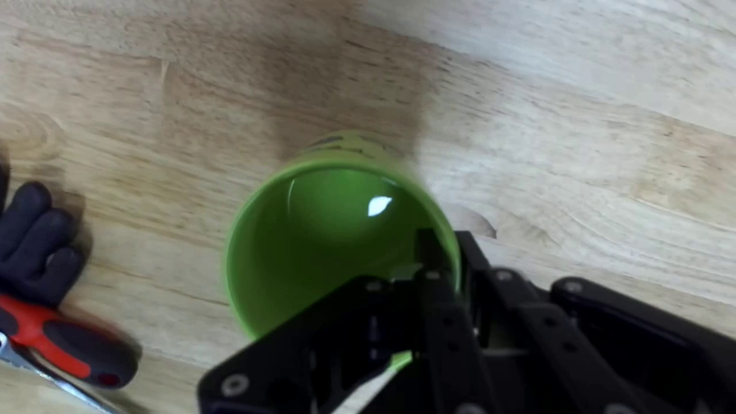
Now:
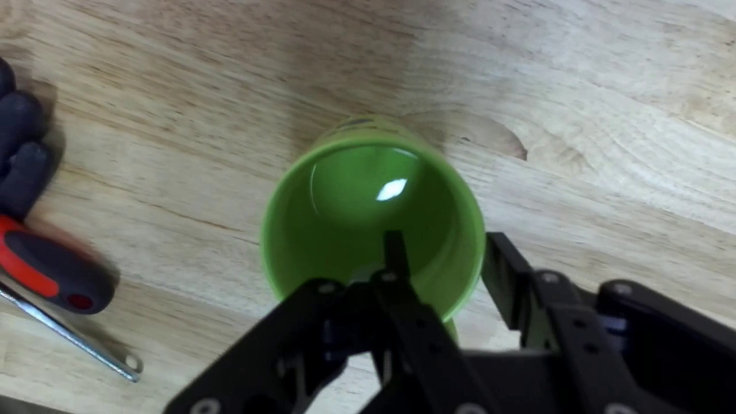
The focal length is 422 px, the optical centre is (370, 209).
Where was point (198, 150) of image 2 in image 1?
[208, 243]
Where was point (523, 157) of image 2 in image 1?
[493, 236]
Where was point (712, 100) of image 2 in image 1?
[657, 181]
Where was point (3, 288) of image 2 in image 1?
[43, 370]
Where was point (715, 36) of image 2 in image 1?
[654, 129]
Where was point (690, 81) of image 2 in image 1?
[636, 167]
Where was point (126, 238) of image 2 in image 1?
[147, 319]
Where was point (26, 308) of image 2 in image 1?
[61, 385]
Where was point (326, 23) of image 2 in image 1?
[314, 135]
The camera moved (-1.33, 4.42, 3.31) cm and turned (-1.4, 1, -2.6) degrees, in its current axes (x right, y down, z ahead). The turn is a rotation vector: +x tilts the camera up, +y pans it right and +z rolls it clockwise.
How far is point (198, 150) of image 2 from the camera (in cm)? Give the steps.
In image 1: (208, 243)
Lens distortion: small
With the camera's turn undone = (208, 243) rotated by (1.4, -1, 2.6) degrees = (199, 225)
Disparity in y = 225 − 150 = 75 px
Pixels from centre = 225 − 209 = 16 px
Depth = (focal length × move down − pixels from centre × move ahead) / disparity = (422 × 4.42 − 16 × 3.31) / 75 = (1865.24 − 52.96) / 75 = 1812.28 / 75 = 24.2 cm
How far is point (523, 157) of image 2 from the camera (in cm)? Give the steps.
In image 1: (493, 236)
Lens distortion: small
With the camera's turn undone = (493, 236) rotated by (1.4, -1, 2.6) degrees = (484, 231)
Disparity in y = 231 − 157 = 74 px
Pixels from centre = 231 − 209 = 22 px
Depth = (focal length × move down − pixels from centre × move ahead) / disparity = (422 × 4.42 − 22 × 3.31) / 74 = (1865.24 − 72.82) / 74 = 1792.42 / 74 = 24.2 cm
